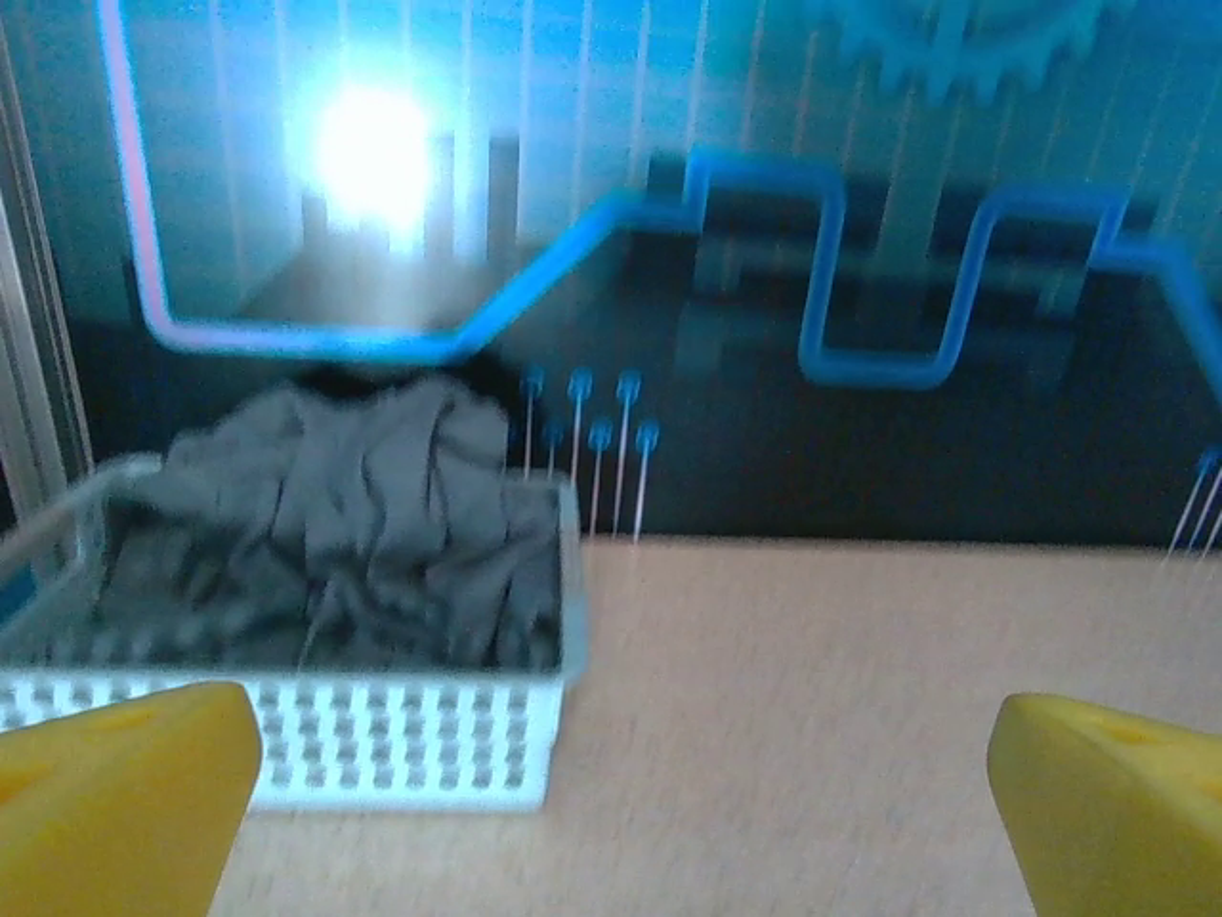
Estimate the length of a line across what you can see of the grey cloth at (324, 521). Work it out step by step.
Physical size ≈ 27.5 cm
Edges: (106, 519), (555, 524)
Size in the image = √((555 − 106)² + (524 − 519)²) = 449 px
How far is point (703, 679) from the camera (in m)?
0.452
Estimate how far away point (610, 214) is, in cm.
51.7
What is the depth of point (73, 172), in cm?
47.2
